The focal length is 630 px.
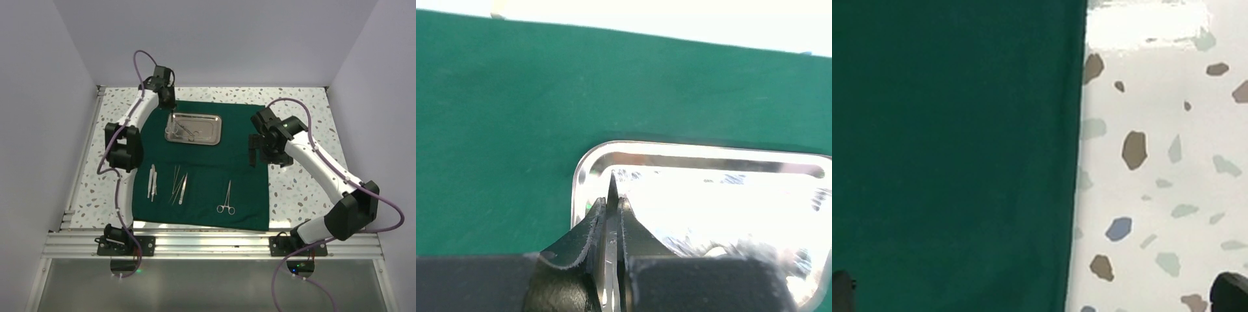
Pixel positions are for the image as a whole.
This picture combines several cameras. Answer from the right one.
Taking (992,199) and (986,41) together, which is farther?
(992,199)

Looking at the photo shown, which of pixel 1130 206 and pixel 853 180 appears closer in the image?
pixel 853 180

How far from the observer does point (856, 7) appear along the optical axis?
26.5cm

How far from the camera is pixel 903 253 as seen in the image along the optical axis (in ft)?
1.048

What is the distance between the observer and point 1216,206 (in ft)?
1.073

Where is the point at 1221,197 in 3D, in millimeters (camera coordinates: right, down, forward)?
(94, 22, 325)

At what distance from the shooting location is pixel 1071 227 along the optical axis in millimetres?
318

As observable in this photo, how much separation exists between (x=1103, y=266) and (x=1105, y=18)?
134 mm

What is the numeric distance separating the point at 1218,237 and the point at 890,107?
0.603 feet

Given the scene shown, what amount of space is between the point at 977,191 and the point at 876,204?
5.0 centimetres

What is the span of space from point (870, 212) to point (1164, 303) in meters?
0.171

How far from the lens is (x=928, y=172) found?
30.1 centimetres

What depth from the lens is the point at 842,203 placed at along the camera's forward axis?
0.998 feet

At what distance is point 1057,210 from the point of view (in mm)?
314

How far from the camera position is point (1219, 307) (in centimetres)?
14.0

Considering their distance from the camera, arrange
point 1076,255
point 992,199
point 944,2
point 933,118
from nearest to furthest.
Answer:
point 944,2
point 933,118
point 992,199
point 1076,255

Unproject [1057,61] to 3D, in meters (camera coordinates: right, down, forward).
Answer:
(0.008, -0.041, 0.282)
